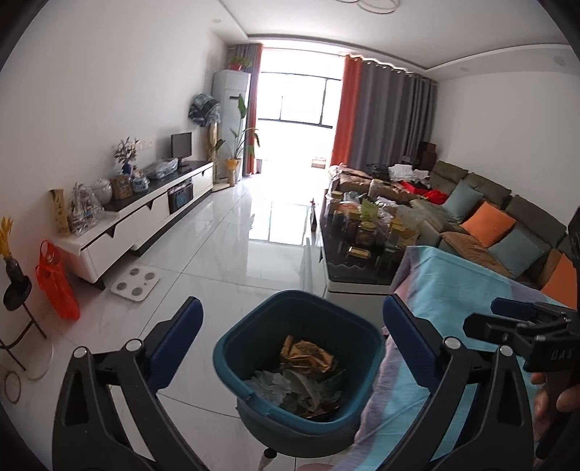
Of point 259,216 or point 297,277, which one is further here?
point 259,216

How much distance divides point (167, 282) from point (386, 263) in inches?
49.12

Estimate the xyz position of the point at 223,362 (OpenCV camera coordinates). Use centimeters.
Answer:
(-7.8, 14.4, 21.3)

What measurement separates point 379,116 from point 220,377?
12.618 ft

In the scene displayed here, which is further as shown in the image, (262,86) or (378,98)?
(262,86)

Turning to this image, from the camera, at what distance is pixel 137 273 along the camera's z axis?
120.9cm

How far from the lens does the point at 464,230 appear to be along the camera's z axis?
5.052 ft

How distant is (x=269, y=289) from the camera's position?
1.330m

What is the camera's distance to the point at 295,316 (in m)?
0.357

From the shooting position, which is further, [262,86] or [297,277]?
[262,86]

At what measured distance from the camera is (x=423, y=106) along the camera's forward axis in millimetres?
2870

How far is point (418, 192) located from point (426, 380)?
9.025 ft

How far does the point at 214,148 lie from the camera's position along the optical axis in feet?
9.080

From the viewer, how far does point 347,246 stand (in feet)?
3.462

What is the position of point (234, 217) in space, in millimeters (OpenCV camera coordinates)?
(-585, -171, 2209)

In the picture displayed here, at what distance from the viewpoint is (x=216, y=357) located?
0.217 metres

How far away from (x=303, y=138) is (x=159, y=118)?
2.704m

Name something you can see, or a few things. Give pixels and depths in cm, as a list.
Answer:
- bin (254, 333): 30.0 cm
